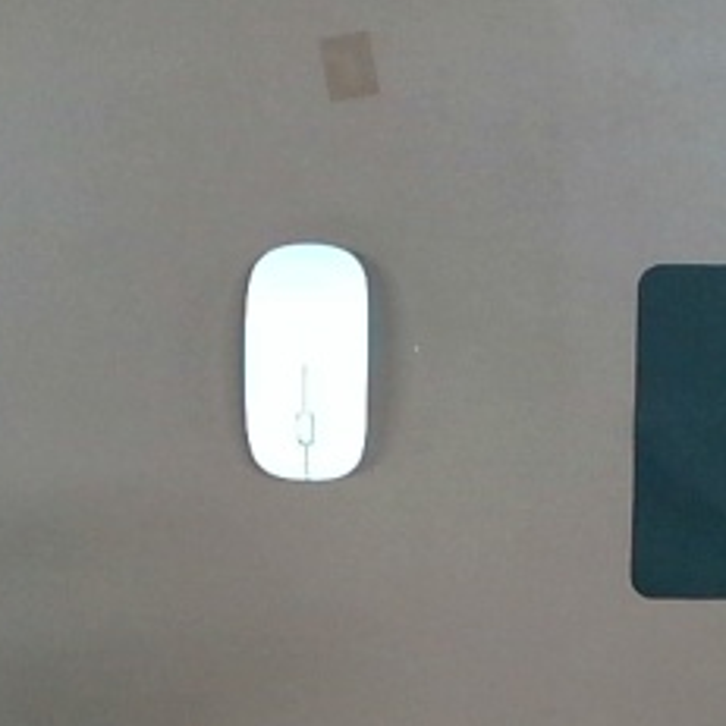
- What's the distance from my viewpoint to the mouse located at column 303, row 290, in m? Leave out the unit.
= 0.579
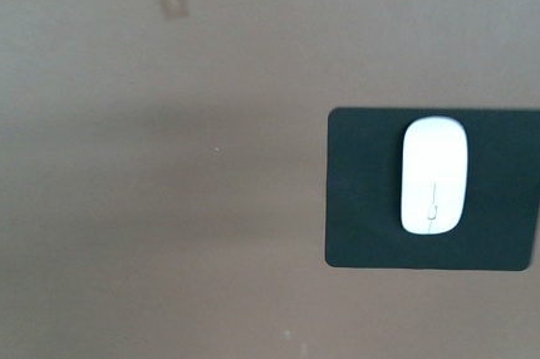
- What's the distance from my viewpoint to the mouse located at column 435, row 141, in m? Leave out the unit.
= 0.438
